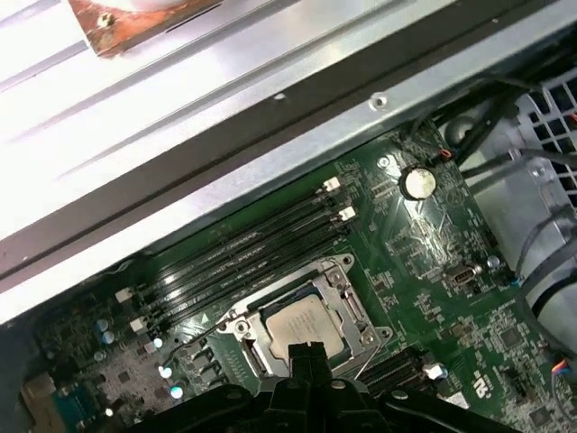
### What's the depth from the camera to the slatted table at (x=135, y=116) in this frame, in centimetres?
Roughly 26.1 centimetres

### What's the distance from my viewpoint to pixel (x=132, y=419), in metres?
Roughly 0.237 metres

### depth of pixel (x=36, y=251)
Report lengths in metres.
Roughly 0.087 metres

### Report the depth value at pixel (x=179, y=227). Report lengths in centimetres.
Roughly 9.0 centimetres

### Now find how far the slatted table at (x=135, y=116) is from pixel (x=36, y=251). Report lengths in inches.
Roughly 7.8 inches

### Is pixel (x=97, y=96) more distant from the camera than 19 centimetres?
Yep

